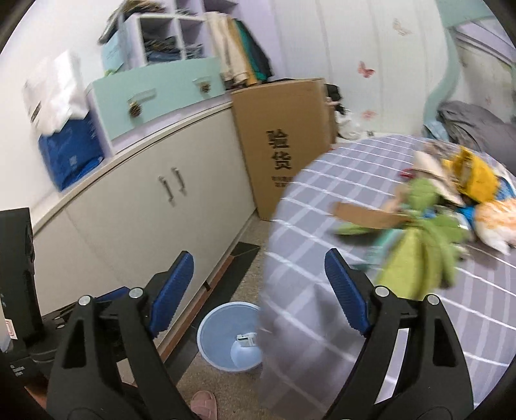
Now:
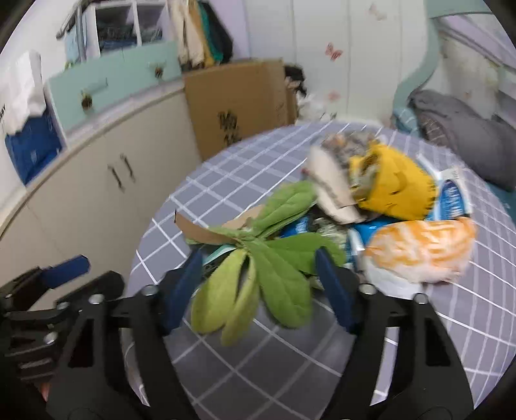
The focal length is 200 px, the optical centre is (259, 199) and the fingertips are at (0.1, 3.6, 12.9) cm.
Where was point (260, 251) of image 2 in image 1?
[431, 227]
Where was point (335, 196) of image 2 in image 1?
[447, 186]
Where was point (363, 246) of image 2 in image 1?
[469, 223]
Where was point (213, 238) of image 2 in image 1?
[386, 221]
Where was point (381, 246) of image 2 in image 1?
[486, 215]
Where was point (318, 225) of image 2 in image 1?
[437, 211]
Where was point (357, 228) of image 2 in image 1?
[460, 212]
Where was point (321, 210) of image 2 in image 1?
[442, 197]
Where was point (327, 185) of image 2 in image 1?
[440, 179]
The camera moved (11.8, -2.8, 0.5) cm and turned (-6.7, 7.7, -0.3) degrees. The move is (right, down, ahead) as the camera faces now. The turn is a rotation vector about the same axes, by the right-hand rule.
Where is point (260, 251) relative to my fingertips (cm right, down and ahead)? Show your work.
Match in image 1: (431, 227)
Lens distortion: too large to triangulate
Depth ≈ 13.0 cm
Right of the camera = (x - centre x) · depth / focal length = (260 - 259) · 13.0 / 200 = 0.1 cm
Down from the camera = (y - centre y) · depth / focal length = (251 - 199) · 13.0 / 200 = 3.4 cm
From the fingertips = (right, down, depth) - fingertips = (0.1, 3.4, 13.0) - (0.1, 3.6, 12.9) = (0.0, -0.2, 0.1) cm
Between the fingers? yes
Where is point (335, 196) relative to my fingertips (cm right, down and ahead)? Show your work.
Match in image 1: (447, 186)
Lens distortion: too large to triangulate
Depth ≈ 15.8 cm
Right of the camera ≈ 6.3 cm
Down from the camera ≈ -0.3 cm
From the fingertips = (right, down, depth) - fingertips = (6.3, -0.3, 15.8) - (0.1, 3.6, 12.9) = (6.2, -3.9, 2.9) cm
Between the fingers? no
